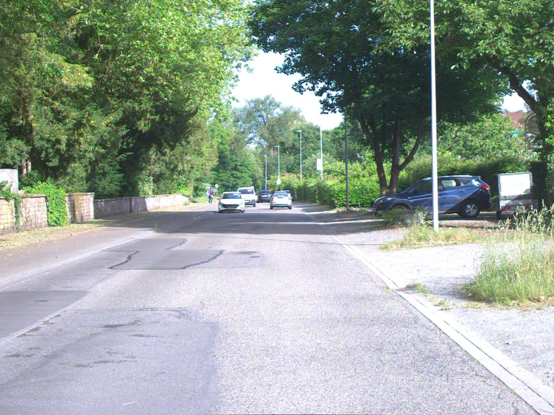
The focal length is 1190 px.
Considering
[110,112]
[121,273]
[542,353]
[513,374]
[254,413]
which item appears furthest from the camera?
[110,112]

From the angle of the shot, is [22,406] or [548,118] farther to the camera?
[548,118]

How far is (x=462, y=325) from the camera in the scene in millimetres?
12941

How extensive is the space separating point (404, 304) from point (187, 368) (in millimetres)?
5886

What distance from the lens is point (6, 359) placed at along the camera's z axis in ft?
34.2

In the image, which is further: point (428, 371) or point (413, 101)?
point (413, 101)

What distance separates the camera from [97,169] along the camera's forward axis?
58.6 metres

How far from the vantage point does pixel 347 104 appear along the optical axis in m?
58.2

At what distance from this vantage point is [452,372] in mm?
9569

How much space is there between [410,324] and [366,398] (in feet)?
14.9

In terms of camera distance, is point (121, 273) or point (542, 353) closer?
point (542, 353)

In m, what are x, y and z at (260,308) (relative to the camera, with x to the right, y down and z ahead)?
(-0.21, 1.25, 14.76)

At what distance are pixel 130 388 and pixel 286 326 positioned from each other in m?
4.23

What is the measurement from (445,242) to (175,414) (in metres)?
20.6

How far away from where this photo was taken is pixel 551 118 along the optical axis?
43128 mm

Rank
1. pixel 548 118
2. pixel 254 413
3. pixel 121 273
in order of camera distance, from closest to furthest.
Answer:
pixel 254 413, pixel 121 273, pixel 548 118

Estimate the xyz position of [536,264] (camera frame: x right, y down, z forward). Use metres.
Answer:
(3.31, 0.73, 15.09)

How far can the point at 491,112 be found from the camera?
55895 millimetres

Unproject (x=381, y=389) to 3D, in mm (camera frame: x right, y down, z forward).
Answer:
(778, 1344, 8818)

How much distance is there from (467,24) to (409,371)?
81.5ft

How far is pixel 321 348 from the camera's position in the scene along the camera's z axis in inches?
438

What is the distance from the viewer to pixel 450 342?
11.6 m

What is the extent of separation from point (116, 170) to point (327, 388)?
5860cm
